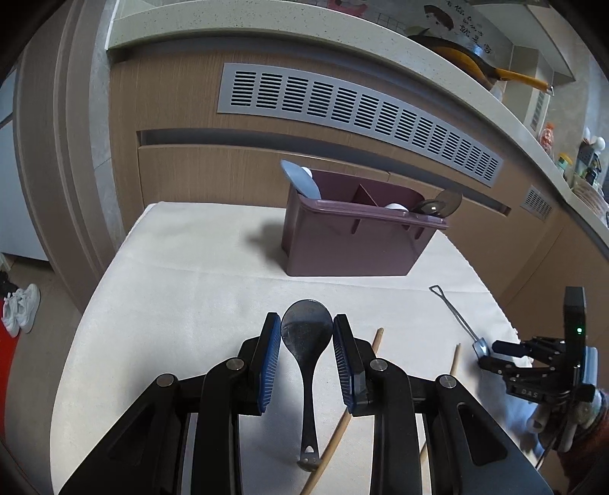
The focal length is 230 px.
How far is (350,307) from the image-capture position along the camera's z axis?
25.5 centimetres

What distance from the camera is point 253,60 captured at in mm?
233

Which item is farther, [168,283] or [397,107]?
[397,107]

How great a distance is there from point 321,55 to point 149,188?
35.3 cm

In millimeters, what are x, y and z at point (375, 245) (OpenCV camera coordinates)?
(80, -14, 259)

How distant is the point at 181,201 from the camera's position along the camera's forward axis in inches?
14.28

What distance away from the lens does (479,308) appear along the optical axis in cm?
29.8

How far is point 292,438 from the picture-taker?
5.47 inches

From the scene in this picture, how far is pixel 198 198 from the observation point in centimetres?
36.5

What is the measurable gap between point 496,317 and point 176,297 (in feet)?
1.52

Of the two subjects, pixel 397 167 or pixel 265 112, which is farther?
pixel 397 167

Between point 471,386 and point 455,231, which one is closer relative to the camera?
point 471,386

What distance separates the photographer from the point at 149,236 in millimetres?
258

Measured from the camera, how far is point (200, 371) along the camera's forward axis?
163 mm

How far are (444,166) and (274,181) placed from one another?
0.33 meters

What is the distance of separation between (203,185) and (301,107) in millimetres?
201

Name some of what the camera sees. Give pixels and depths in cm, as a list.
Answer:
- dark metal spoon (306, 335): 11.8 cm
- table (183, 289): 22.1 cm

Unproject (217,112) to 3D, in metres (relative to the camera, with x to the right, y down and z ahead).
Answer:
(-0.128, -0.211, 0.278)
